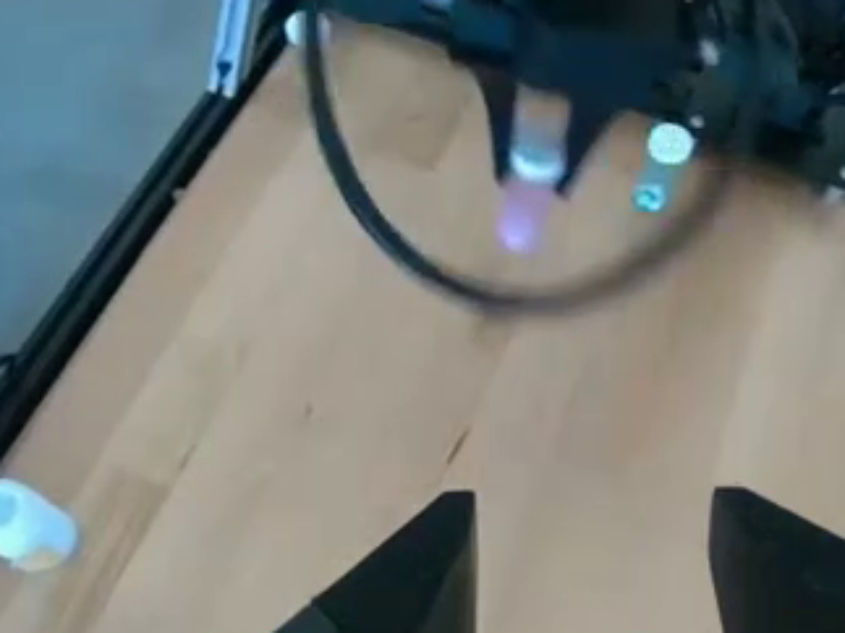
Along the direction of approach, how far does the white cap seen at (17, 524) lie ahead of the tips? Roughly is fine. 261 mm
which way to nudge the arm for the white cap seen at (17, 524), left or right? left
